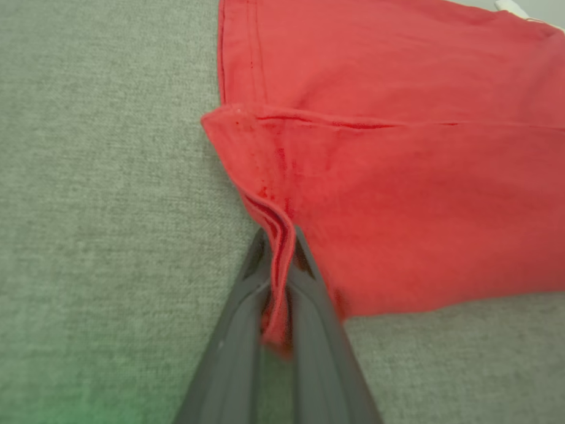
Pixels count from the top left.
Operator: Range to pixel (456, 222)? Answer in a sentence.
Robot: Relative to the camera, pixel (456, 222) sits at a depth of 4.7 in.
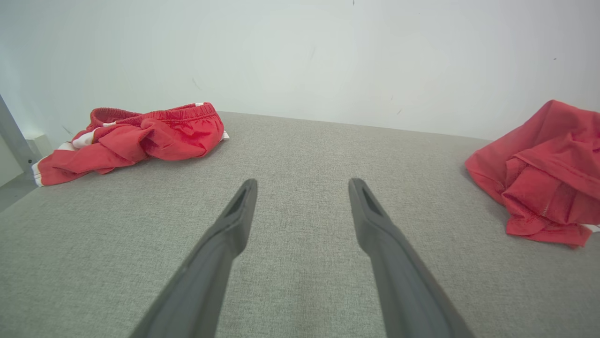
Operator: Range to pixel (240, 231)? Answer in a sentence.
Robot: Relative to the camera, pixel (240, 231) sits at a depth of 3.4 in.
